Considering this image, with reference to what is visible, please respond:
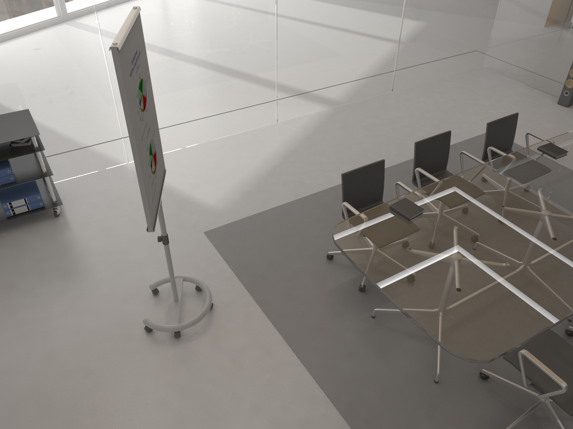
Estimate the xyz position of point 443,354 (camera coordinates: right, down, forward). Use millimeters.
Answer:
(1082, 970, 3419)

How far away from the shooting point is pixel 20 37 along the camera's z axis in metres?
4.23

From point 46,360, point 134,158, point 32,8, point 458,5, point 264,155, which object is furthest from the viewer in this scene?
point 458,5

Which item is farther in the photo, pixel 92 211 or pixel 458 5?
pixel 458 5

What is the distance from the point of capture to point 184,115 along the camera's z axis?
5.45 metres

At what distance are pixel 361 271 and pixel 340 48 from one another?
387 centimetres

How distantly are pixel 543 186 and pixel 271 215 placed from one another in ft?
7.48

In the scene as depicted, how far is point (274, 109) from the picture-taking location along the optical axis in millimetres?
6043

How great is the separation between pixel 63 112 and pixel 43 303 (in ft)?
6.38

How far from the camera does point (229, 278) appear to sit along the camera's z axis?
157 inches

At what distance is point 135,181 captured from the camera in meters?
5.10

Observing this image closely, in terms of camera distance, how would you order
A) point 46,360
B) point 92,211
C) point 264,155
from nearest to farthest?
point 46,360
point 92,211
point 264,155

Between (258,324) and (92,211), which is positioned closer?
(258,324)

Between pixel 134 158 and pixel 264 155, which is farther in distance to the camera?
pixel 264 155

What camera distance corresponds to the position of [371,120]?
6.26 m

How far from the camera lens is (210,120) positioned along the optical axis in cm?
565

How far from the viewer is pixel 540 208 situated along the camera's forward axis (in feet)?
11.7

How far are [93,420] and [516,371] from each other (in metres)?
2.74

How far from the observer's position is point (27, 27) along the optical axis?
13.8ft

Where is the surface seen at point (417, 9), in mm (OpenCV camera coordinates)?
(1696, -2651, 6415)

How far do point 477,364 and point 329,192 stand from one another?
2.21m

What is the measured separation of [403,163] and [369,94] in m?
1.73

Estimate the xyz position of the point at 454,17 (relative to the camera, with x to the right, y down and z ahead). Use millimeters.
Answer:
(2316, -2725, 6836)
